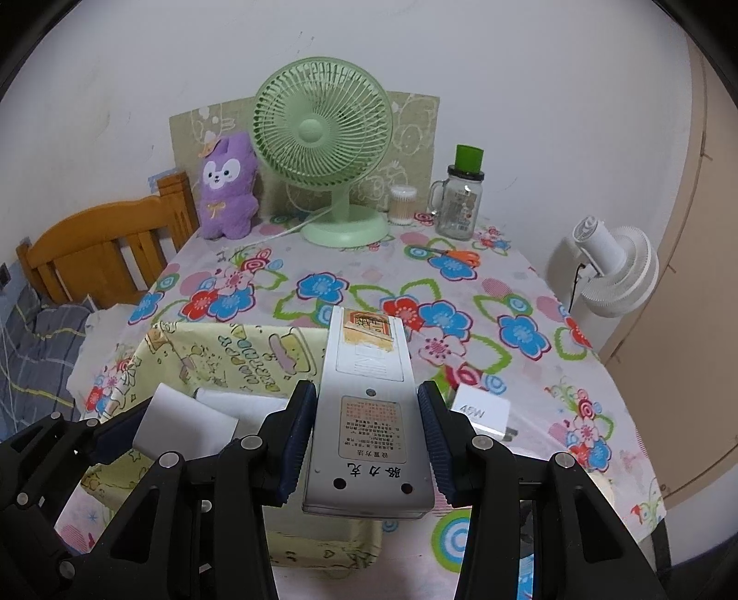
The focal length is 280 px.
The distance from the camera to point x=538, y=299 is 15.8 inches.
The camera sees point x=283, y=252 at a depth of 18.8 inches.
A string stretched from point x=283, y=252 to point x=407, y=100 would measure 16.0 inches.
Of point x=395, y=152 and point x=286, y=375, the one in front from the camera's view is point x=286, y=375.
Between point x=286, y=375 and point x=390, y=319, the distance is 4.2 inches.
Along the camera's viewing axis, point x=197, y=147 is 18.4 inches out.
